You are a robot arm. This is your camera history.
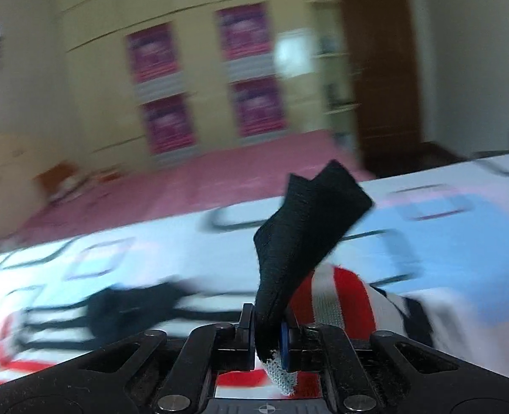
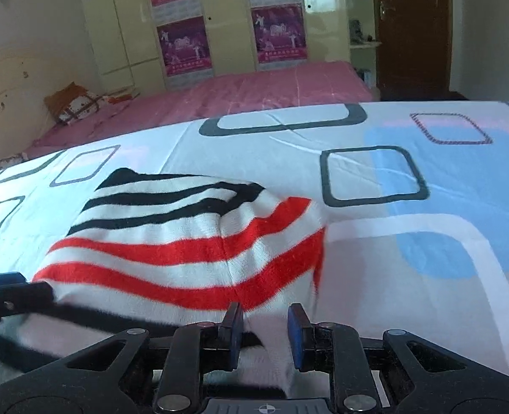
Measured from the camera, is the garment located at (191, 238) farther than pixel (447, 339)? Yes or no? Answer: yes
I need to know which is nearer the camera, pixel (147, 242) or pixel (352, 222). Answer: pixel (147, 242)
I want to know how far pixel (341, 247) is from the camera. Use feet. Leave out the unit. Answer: 0.8
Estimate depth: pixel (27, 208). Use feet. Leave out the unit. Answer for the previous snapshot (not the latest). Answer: 5.2
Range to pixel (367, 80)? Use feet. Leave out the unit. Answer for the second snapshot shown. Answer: 8.7
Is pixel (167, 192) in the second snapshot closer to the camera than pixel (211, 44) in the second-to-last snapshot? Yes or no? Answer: yes
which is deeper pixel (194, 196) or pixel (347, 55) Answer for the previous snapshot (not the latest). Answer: pixel (347, 55)
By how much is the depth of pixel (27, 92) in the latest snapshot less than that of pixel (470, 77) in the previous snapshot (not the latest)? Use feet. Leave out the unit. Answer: 2.1
